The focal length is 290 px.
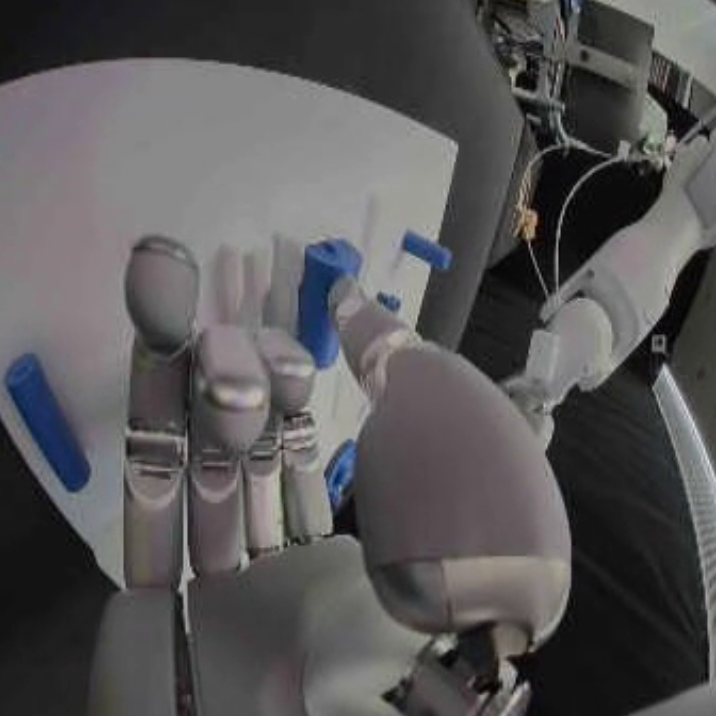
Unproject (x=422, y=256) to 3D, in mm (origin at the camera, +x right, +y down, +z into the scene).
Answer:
(57, -70, 239)

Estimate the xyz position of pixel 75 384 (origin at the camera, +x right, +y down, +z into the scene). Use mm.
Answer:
(-116, 8, 81)

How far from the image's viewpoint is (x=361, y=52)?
0.447 feet

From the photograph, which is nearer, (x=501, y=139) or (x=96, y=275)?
(x=96, y=275)

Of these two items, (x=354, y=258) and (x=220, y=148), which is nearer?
(x=220, y=148)

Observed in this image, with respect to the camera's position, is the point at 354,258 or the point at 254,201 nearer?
the point at 254,201

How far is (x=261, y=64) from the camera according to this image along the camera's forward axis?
9.9 centimetres

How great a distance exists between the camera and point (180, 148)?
0.087 meters

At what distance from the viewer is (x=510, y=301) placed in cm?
226.2

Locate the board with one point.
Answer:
[84,203]

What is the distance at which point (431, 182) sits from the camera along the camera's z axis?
259mm

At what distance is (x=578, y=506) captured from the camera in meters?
0.991

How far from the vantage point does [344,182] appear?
0.166 metres

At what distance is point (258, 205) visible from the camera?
127 mm

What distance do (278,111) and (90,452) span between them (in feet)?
0.520

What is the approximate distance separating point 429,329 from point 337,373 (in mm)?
238

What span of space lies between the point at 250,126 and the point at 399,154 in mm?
131

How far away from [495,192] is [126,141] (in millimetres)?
577
